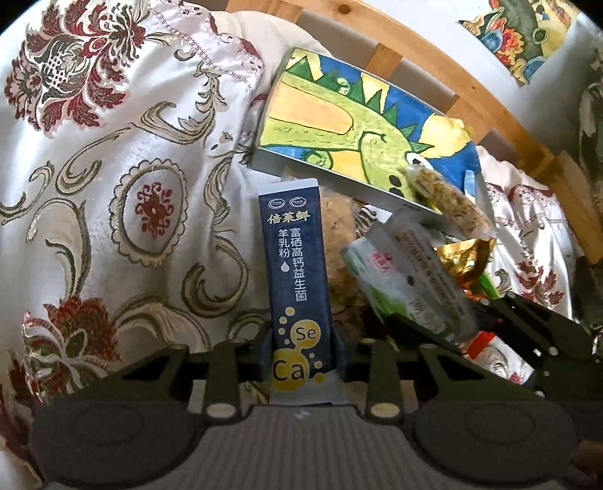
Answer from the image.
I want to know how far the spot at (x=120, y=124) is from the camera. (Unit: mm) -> About 170mm.
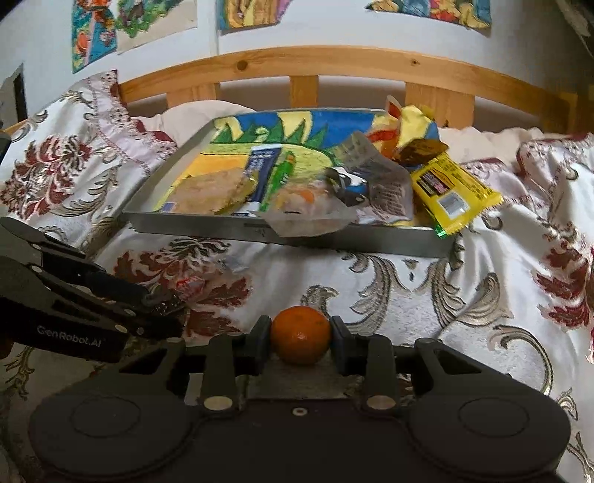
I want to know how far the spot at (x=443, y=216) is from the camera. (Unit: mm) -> About 184mm.
